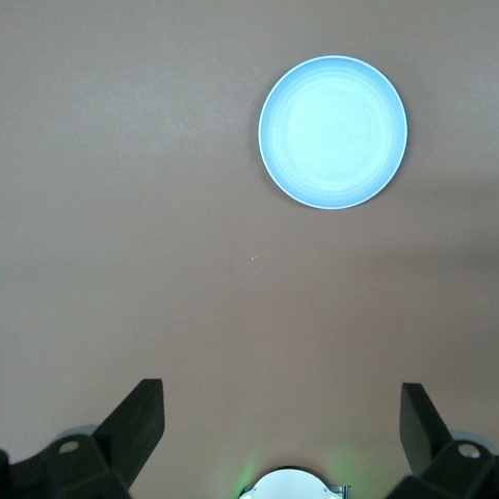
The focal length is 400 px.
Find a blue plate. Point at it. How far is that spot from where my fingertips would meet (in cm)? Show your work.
Where the fingertips would meet: pixel (282, 406), depth ≈ 16.4 cm
Blue plate: pixel (332, 132), depth ≈ 55.5 cm
Forward = object depth - fingertip depth = 55.5 - 16.4 = 39.1 cm
Right of the fingertips ≈ 4.4 cm
Down from the fingertips ≈ -23.0 cm
Distance = √(forward² + right² + down²) = √(39.1² + 4.4² + (-23.0)²) = 45.6 cm
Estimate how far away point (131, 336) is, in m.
0.66
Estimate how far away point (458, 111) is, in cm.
54.9
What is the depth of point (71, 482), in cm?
8.6
